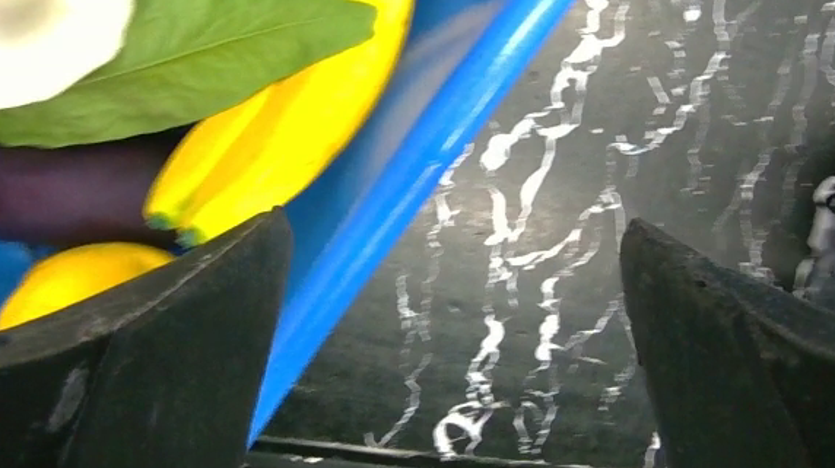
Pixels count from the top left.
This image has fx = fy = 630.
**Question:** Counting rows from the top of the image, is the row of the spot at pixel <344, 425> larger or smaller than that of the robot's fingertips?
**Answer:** Larger

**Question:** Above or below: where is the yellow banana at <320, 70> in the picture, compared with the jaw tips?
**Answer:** Above

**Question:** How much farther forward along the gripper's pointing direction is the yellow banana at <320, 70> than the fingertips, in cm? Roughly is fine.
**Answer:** Approx. 9 centimetres

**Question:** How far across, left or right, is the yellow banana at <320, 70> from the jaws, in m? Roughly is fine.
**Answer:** Left 0.05 metres

